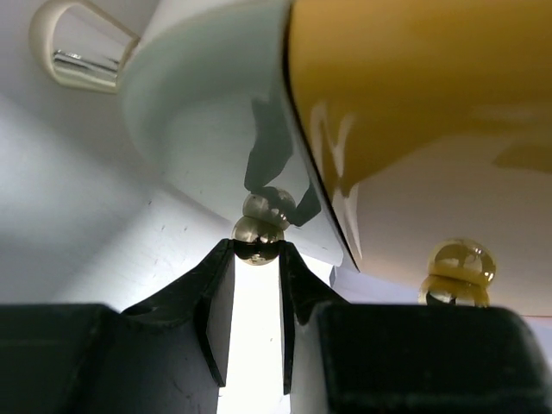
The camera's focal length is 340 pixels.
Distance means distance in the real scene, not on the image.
Q1. I'm wondering how far point [222, 272] is from point [37, 134].
A1. In the real scene, point [37, 134] and point [222, 272] are separated by 7.4 centimeters, point to point.

Q2. What's the z-distance of point [203, 210] from the camera?
A2. From the viewpoint of this photo, point [203, 210] is 20.8 centimeters away.

Q3. Am I right that point [128, 178] is closer to the camera than point [222, 272], or not? Reply YES or NO.
A3. NO.

Q4. Tell me how far it is between point [264, 72] and point [128, 178].
A4. The segment joining point [264, 72] and point [128, 178] has a length of 9.7 centimeters.

Q5. How far would I have to move to get from point [116, 172] to point [203, 210] in a straight line?
A5. The distance of point [116, 172] from point [203, 210] is about 7.4 centimeters.

